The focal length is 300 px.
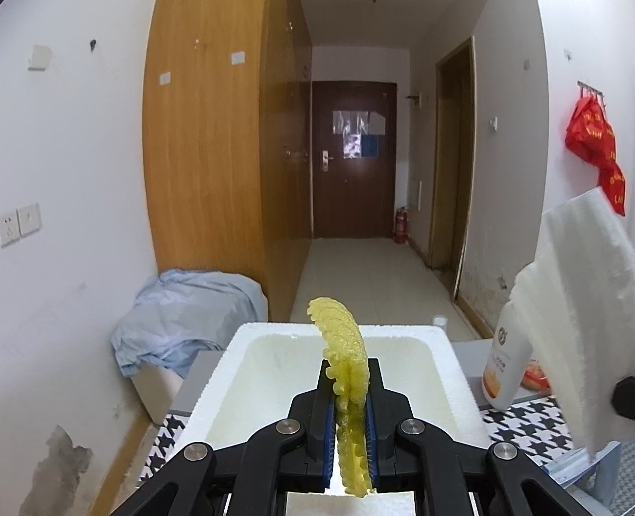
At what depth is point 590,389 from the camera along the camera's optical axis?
2.84 inches

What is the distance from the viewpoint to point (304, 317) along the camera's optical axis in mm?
2025

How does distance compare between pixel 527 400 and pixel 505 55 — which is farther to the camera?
pixel 505 55

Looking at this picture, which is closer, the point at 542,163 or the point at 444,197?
the point at 542,163

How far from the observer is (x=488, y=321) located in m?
1.61

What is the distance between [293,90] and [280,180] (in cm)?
86.2

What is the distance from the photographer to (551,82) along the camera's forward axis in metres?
0.89

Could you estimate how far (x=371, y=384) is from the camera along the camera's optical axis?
97 mm

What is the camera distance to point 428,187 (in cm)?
279.2

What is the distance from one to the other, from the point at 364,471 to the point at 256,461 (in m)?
0.05

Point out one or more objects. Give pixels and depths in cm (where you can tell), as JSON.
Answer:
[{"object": "yellow foam net", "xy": [344, 346]}, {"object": "open white foam box", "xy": [229, 379], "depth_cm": 19.3}]

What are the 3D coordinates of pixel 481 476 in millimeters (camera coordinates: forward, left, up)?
(53, -41, -55)

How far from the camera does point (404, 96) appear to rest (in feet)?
10.73

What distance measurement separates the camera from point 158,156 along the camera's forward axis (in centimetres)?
122.2

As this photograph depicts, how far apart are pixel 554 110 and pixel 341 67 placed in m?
2.95

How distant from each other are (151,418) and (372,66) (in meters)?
4.01

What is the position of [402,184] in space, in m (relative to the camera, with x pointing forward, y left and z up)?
(3.634, -1.055, 0.942)

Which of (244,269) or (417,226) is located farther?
(417,226)
